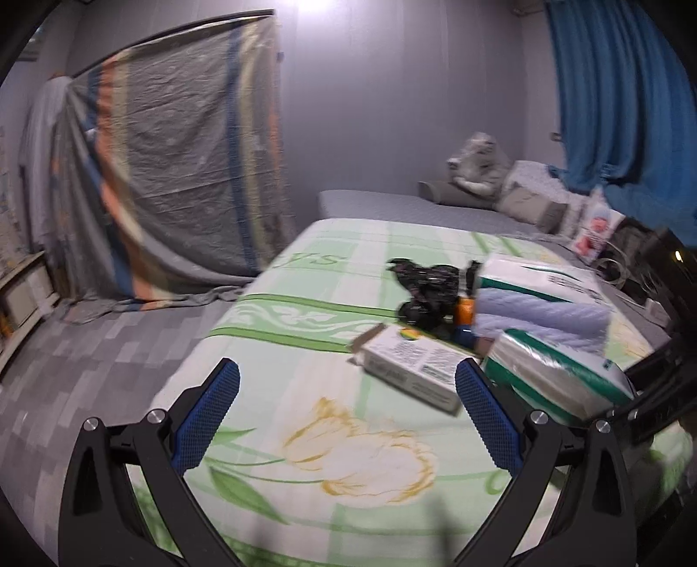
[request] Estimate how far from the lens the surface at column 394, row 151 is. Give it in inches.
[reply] 73.0
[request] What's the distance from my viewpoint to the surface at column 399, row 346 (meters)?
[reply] 0.235
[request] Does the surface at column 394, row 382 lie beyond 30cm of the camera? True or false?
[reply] False.
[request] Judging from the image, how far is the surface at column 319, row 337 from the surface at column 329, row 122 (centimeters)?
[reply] 184.1
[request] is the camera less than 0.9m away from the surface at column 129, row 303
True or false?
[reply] False.
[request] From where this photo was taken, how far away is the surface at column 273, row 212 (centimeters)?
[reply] 138.9
